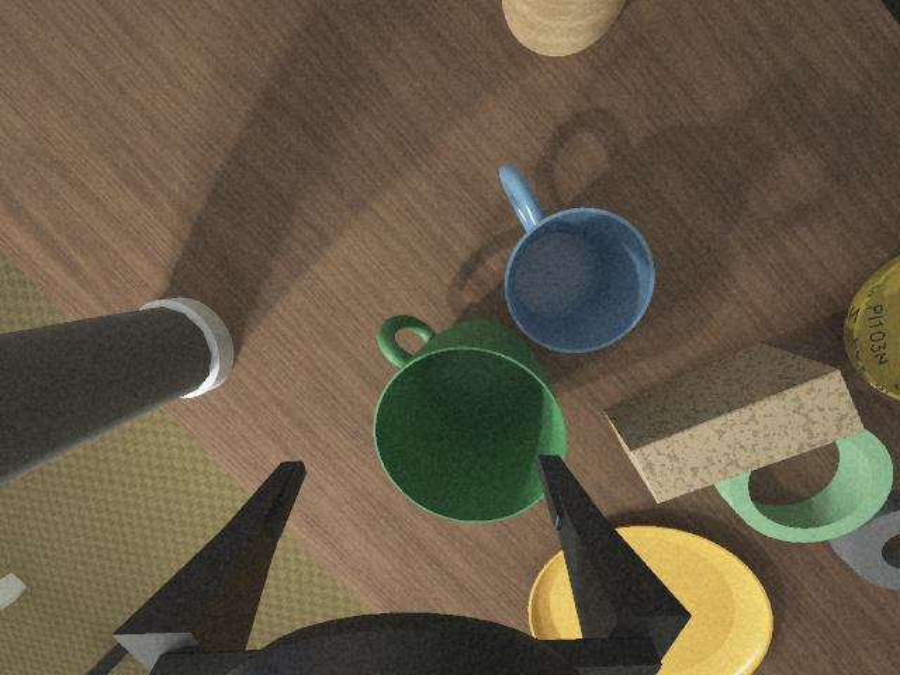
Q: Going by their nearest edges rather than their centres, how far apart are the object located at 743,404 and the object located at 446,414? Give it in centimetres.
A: 5.5 centimetres
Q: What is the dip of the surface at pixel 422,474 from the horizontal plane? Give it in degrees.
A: 90°
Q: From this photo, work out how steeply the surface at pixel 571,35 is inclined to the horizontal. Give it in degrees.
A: 89°
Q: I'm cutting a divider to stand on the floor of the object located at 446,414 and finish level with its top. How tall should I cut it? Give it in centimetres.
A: 11.3 centimetres
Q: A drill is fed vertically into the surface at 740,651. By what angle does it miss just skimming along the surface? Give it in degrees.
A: 62°
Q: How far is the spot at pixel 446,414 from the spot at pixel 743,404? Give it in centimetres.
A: 19.5 centimetres
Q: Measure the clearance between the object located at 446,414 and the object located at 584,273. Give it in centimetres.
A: 0.7 centimetres
